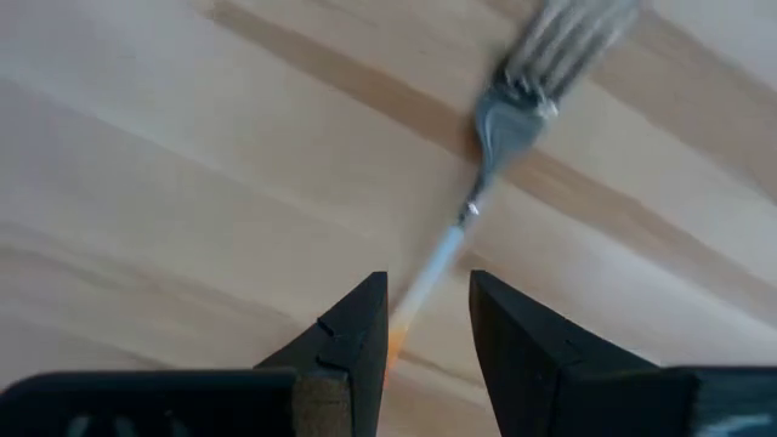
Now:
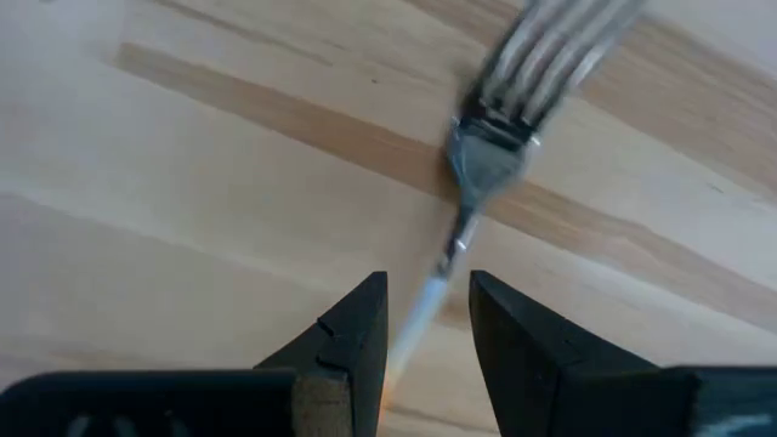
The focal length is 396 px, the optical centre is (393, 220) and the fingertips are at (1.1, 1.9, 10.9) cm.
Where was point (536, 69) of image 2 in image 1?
[557, 50]
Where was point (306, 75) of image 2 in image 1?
[364, 39]
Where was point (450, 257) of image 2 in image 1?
[467, 214]
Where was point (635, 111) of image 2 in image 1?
[638, 95]
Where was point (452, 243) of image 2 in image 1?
[468, 203]
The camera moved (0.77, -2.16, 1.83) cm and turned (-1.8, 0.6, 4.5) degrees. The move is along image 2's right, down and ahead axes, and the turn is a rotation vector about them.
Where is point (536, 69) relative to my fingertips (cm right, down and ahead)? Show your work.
In image 1: (557, 50)
Lens distortion: small
Without the rotation = (557, 50) rotated by (1.8, -0.6, -4.5) degrees = (540, 23)
Shift in y = 23 - 69 = -46 px
Pixels from centre = 23 - 220 = -197 px
Depth = (focal length * move down - pixels from centre * move ahead) / shift = (396 * (-2.16) - (-197) * 1.83) / (-46) = (-855.36 - (-360.51)) / (-46) = -494.85 / (-46) = 10.8 cm
Right of the camera = (x - centre x) * depth / focal length = (536 - 393) * 10.8 / 396 = 3.9 cm
Down from the camera = (y - centre y) * depth / focal length = (69 - 220) * 10.8 / 396 = -4.1 cm
From the fingertips = (right, down, depth) - fingertips = (3.9, -4.1, 10.8) - (1.1, 1.9, 10.9) = (2.8, -6.0, -0.1) cm
Between the fingers? no
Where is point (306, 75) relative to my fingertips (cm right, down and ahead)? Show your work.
In image 1: (364, 39)
Lens distortion: small
Without the rotation = (364, 39) rotated by (1.8, -0.6, -4.5) degrees = (345, 27)
Shift in y = 27 - 75 = -48 px
Pixels from centre = 27 - 220 = -193 px
Depth = (focal length * move down - pixels from centre * move ahead) / shift = (396 * (-2.16) - (-193) * 1.83) / (-48) = (-855.36 - (-353.19)) / (-48) = -502.17 / (-48) = 10.5 cm
Right of the camera = (x - centre x) * depth / focal length = (306 - 393) * 10.5 / 396 = -2.3 cm
Down from the camera = (y - centre y) * depth / focal length = (75 - 220) * 10.5 / 396 = -3.8 cm
From the fingertips = (right, down, depth) - fingertips = (-2.3, -3.8, 10.5) - (1.1, 1.9, 10.9) = (-3.4, -5.7, -0.4) cm
Between the fingers? no
